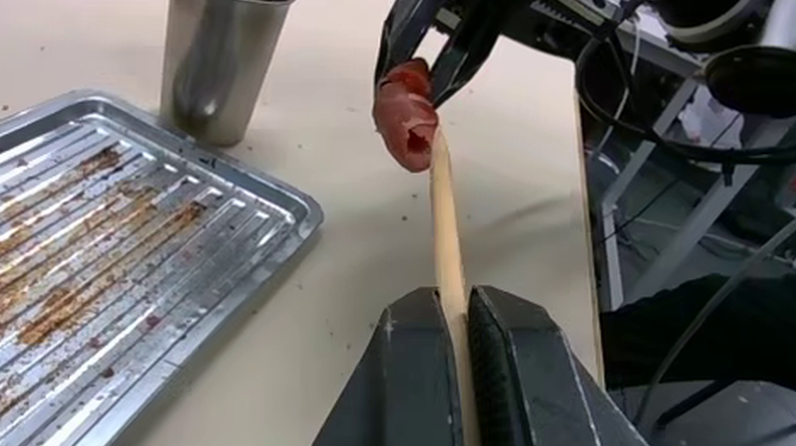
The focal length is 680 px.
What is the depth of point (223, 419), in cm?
23.1
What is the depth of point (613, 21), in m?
0.26
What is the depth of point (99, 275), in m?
0.26
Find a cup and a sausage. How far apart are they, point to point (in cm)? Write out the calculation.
Cup: at (228, 2), depth: about 30.8 cm
Sausage: at (404, 116), depth: about 19.7 cm
Offset in the image plane: about 11.2 cm
Depth offset = 30.8 - 19.7 = 11.1 cm
Distance = sqrt(offset in the image plane^2 + depth offset^2) = sqrt(11.2^2 + 11.1^2) = 15.8 cm
